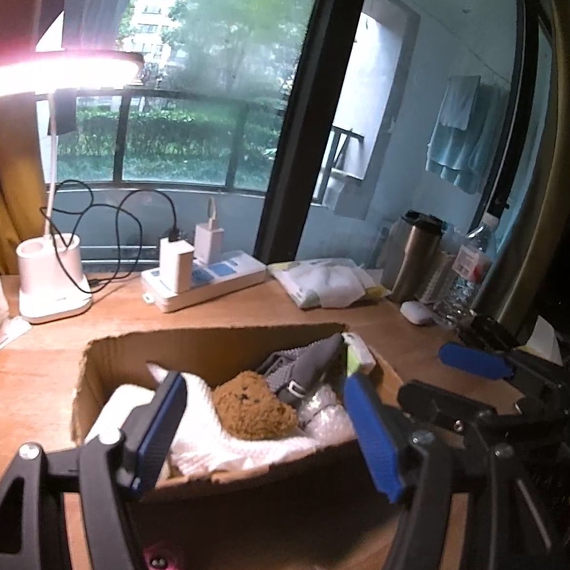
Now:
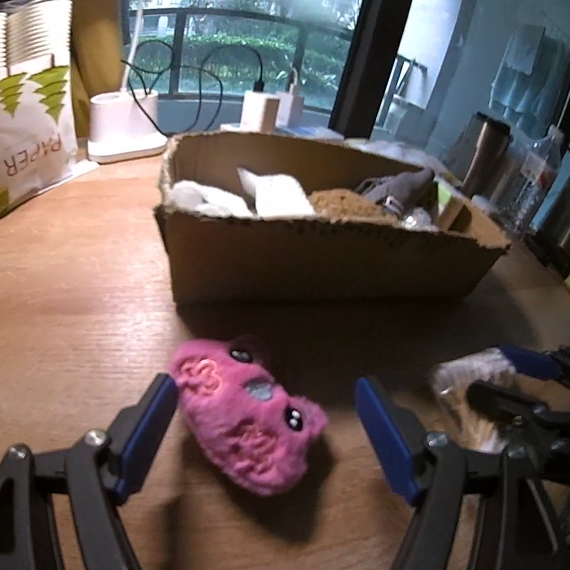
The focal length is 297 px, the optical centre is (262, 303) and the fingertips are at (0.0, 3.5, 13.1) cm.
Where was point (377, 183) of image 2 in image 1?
[283, 358]
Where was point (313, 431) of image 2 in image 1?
out of view
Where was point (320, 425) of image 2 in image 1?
out of view
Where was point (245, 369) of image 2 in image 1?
out of view
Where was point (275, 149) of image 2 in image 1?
[180, 343]
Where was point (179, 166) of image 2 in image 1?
[93, 372]
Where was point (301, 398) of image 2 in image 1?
out of view
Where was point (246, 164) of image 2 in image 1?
[154, 359]
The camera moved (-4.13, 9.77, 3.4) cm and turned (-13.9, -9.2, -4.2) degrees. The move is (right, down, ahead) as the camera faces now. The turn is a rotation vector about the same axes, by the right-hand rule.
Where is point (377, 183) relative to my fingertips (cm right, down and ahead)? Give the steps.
Match in image 1: (283, 358)
Lens distortion: too large to triangulate
Estimated depth ≈ 24.1 cm
Right of the camera ≈ 10.4 cm
Down from the camera ≈ -11.0 cm
From the fingertips = (right, down, depth) - fingertips = (10.4, -11.0, 24.1) - (0.0, 3.5, 13.1) = (10.4, -14.5, 11.0) cm
Would the fingertips close on that exact spot? no
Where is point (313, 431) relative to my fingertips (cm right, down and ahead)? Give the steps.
Match in image 1: out of view, so can't triangulate
Estimated depth ≈ 11.9 cm
Right of the camera ≈ 2.2 cm
Down from the camera ≈ 5.5 cm
From the fingertips = (right, down, depth) - fingertips = (2.2, 5.5, 11.9) - (0.0, 3.5, 13.1) = (2.2, 2.0, -1.2) cm
Would the fingertips close on that exact spot? maybe
